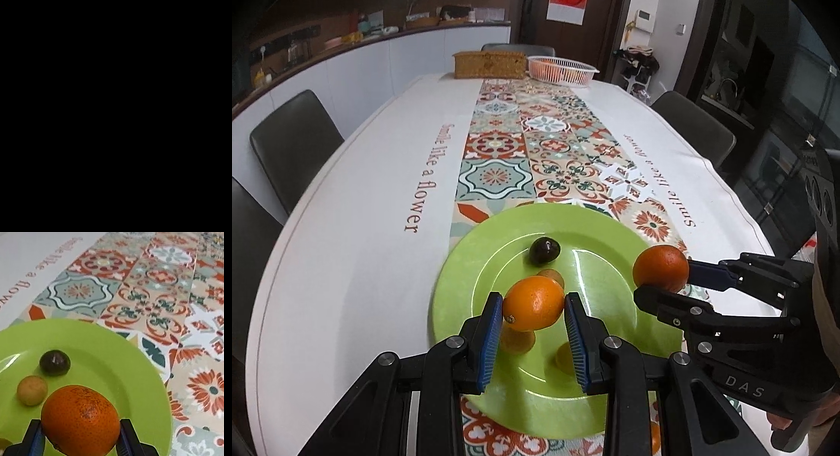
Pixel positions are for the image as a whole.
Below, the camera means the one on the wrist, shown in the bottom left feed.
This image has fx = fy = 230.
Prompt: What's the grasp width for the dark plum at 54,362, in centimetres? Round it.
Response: 3 centimetres

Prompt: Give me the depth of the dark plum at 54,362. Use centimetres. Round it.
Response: 21 centimetres

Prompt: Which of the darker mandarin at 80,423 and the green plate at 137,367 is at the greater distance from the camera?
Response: the green plate

